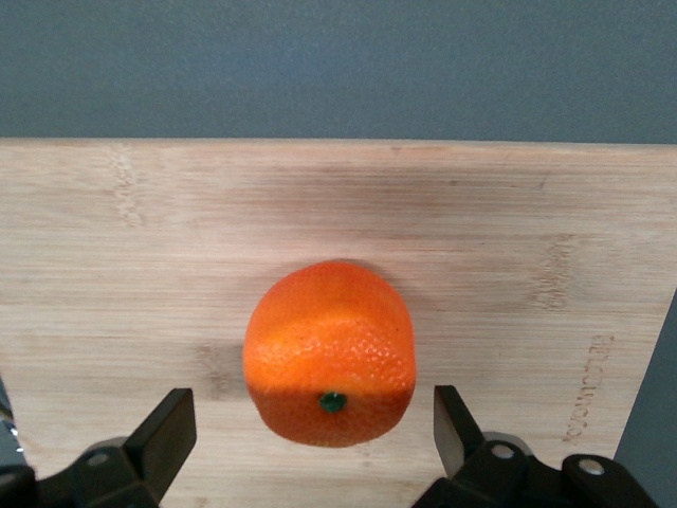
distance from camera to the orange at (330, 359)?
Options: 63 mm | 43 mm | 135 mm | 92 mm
135 mm
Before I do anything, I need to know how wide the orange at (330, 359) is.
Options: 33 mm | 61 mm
61 mm
